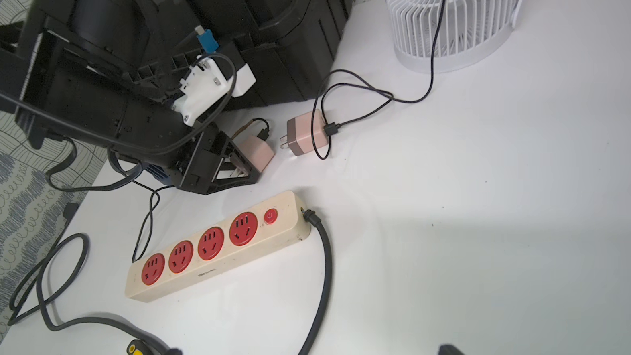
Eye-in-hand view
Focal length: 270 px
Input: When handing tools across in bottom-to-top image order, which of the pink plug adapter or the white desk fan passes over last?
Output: the white desk fan
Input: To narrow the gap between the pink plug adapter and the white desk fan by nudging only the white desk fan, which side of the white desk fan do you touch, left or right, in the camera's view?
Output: right
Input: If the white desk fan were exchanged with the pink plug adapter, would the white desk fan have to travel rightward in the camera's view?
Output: no
